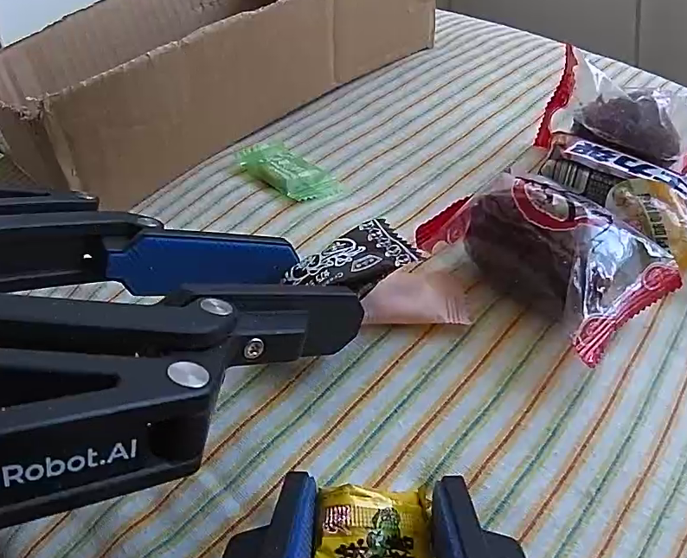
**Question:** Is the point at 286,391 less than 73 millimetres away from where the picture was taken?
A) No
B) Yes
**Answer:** A

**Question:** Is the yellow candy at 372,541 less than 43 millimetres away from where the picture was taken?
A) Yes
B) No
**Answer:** B

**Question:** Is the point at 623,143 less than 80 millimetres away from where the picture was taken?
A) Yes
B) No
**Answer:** B

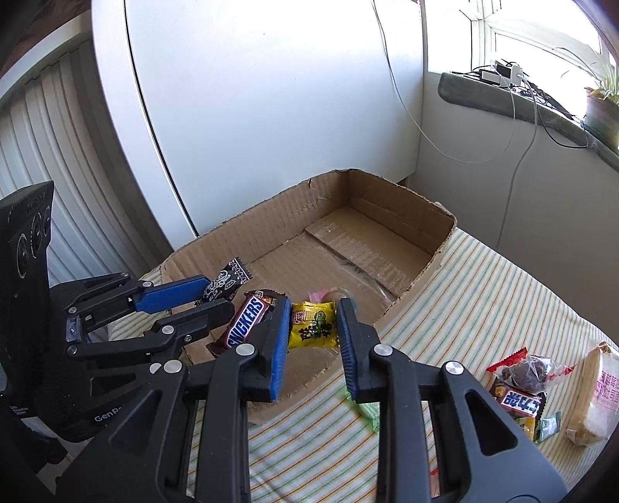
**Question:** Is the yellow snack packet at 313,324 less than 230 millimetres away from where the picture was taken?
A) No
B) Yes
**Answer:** B

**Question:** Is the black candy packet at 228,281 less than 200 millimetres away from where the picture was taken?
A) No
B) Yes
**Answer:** B

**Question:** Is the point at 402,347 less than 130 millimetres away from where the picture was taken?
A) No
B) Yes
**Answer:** A

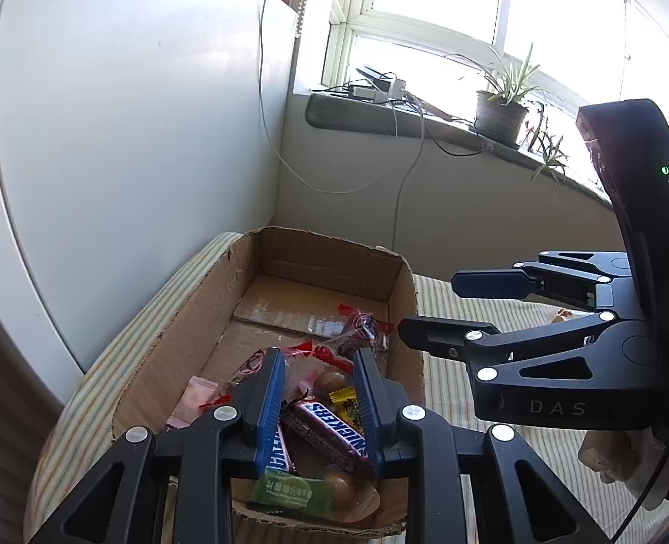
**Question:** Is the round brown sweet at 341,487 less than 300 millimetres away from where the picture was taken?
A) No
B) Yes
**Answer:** B

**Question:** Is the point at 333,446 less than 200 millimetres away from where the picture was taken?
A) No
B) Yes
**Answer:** B

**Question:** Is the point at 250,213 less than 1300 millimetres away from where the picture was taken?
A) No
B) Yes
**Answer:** B

